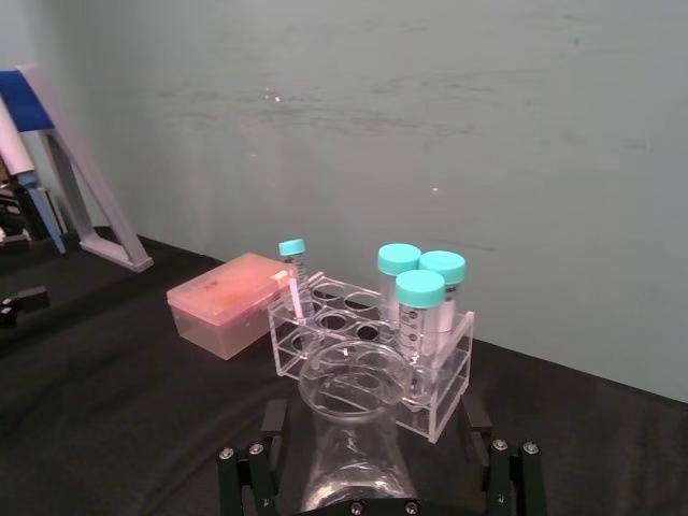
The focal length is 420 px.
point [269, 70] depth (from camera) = 788 mm
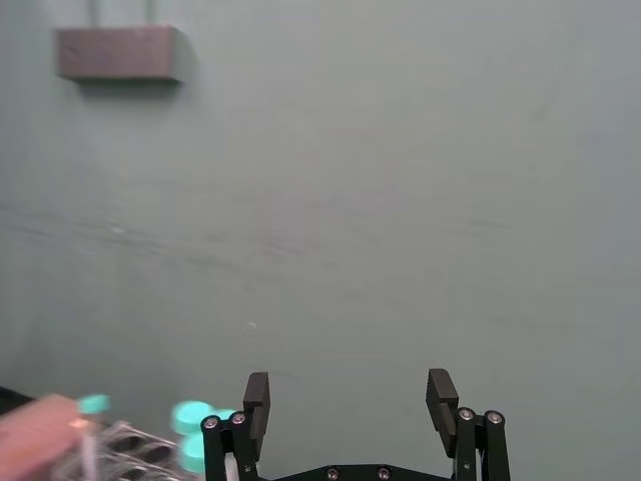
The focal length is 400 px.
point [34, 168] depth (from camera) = 674 mm
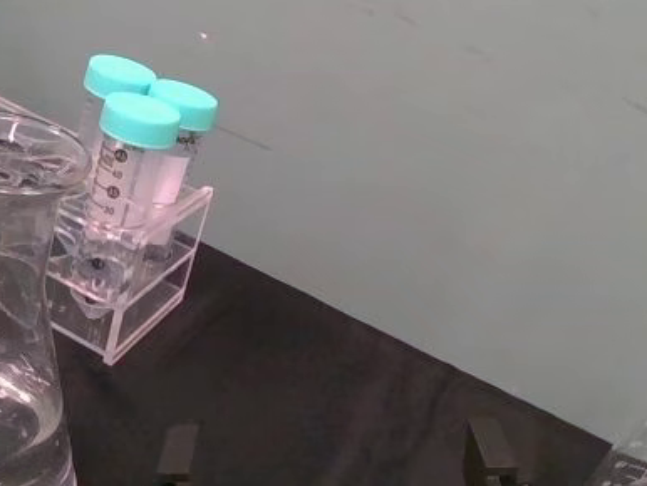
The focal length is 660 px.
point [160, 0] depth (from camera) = 690 mm
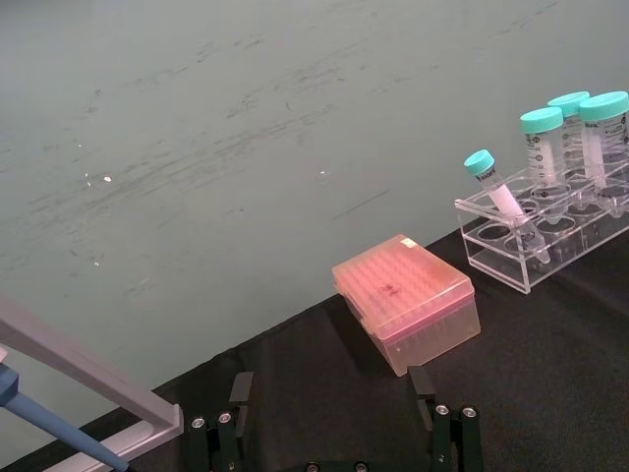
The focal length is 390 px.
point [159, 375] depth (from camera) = 720 mm
